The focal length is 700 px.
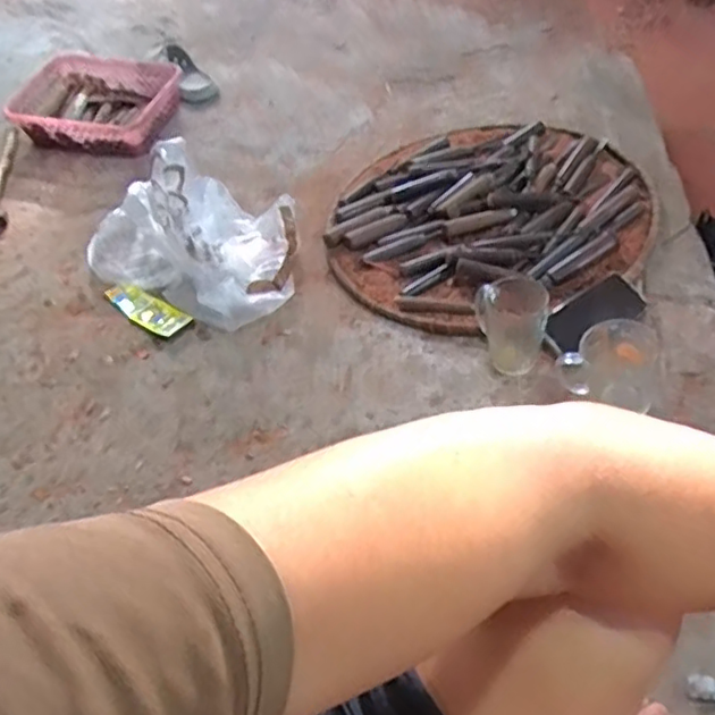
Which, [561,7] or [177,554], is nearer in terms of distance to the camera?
[177,554]

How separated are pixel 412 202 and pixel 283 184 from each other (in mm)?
251

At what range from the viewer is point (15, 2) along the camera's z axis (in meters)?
1.71

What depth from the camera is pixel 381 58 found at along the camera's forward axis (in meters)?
1.51

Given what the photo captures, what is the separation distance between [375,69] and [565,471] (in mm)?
1380

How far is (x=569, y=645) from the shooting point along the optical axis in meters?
0.28

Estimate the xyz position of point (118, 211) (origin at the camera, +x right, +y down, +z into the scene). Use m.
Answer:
(-0.377, -0.230, 1.112)

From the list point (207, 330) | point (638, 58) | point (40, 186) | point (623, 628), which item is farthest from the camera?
point (638, 58)

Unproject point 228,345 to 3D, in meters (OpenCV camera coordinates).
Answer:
(-0.184, -0.017, 1.003)

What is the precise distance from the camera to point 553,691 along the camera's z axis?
0.28 metres

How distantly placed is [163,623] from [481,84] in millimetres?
1414

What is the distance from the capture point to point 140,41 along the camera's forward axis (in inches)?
63.13

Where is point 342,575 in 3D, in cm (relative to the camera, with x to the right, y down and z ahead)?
(-0.4, 5.8, 18.6)

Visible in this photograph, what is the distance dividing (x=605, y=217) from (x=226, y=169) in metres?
0.68

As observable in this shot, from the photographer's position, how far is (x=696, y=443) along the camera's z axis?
0.912 feet

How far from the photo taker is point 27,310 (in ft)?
3.58

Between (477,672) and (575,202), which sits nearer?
(477,672)

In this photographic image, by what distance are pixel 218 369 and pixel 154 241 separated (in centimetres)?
27.1

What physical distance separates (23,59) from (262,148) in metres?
0.72

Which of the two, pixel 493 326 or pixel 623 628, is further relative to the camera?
pixel 493 326

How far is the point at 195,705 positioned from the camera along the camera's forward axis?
0.15m

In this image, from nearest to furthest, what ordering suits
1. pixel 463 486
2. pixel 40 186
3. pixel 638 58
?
pixel 463 486, pixel 40 186, pixel 638 58

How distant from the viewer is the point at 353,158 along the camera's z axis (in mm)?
1280
